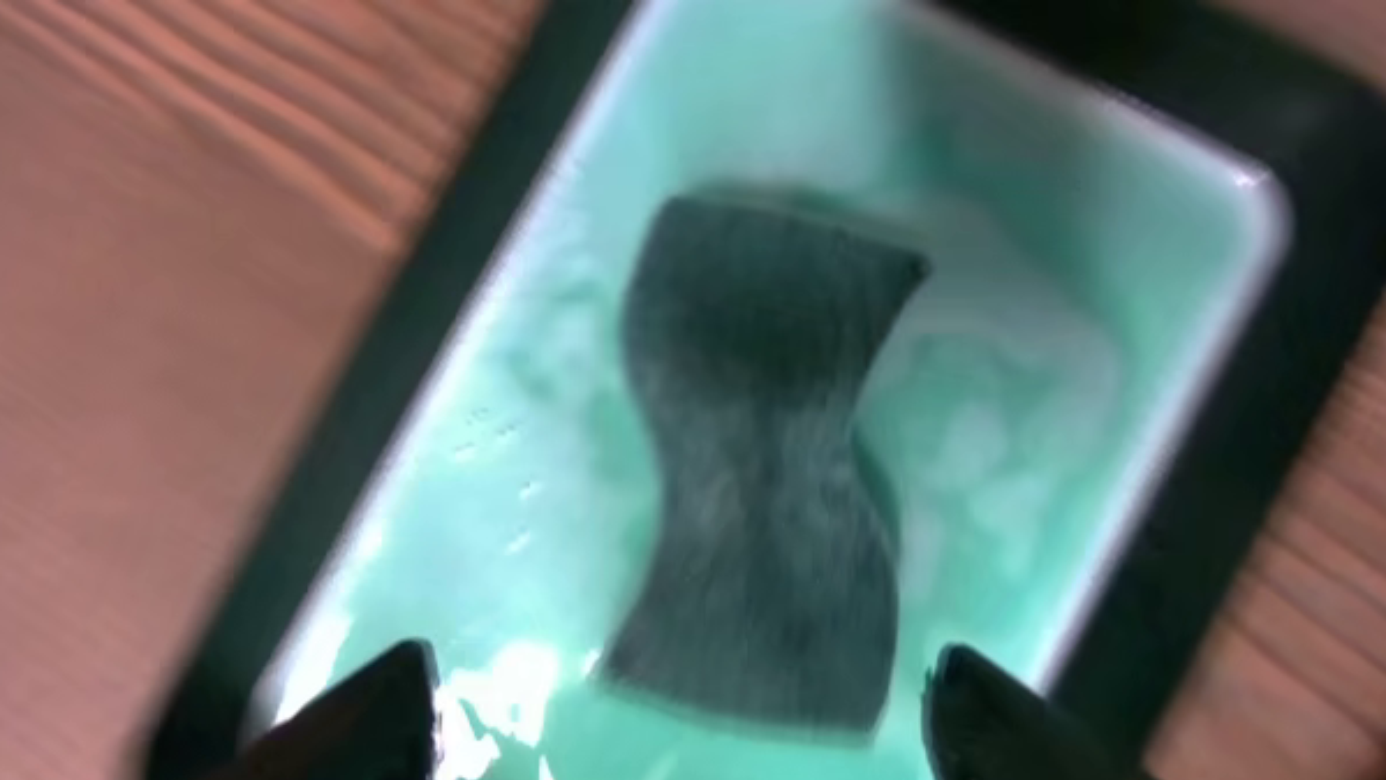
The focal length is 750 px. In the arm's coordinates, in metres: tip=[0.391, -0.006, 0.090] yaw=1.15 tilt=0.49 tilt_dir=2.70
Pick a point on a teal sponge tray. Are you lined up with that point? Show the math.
Teal sponge tray: pixel (517, 348)
Going straight down, the gripper lands at: (675, 584)
Gap right in the picture ≈ -0.042 m
Gap up in the picture ≈ 0.055 m
Picture right, in the arm's axes = (cos(yaw), sin(yaw)) = (cos(1.15), sin(1.15)) = (0.408, 0.913)
Picture up, in the arm's axes = (-sin(yaw), cos(yaw)) = (-0.913, 0.408)
Move = gap right × picture right + gap up × picture up = -0.042 × (0.408, 0.913) + 0.055 × (-0.913, 0.408) = (-0.067, -0.016) m
Goal = tip + move = (0.391, -0.006) + (-0.067, -0.016) = (0.324, -0.022) m
Distance to move = √((-0.067)² + (-0.016)²) = 0.069 m
Lined up (within 0.02 m)? 0.069 ≥ 0.02, so no
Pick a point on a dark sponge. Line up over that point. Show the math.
Dark sponge: pixel (773, 521)
Going straight down, the gripper lands at: (675, 584)
Gap right in the picture ≈ 0.020 m
Gap up in the picture ≈ 0.014 m
Picture right, in the arm's axes = (cos(yaw), sin(yaw)) = (cos(1.15), sin(1.15)) = (0.408, 0.913)
Picture up, in the arm's axes = (-sin(yaw), cos(yaw)) = (-0.913, 0.408)
Move = gap right × picture right + gap up × picture up = 0.020 × (0.408, 0.913) + 0.014 × (-0.913, 0.408) = (-0.005, 0.024) m
Goal = tip + move = (0.391, -0.006) + (-0.005, 0.024) = (0.386, 0.018) m
Distance to move = √((-0.005)² + 0.024²) = 0.025 m
Lined up already (within 0.02 m)? 0.025 ≥ 0.02, so no
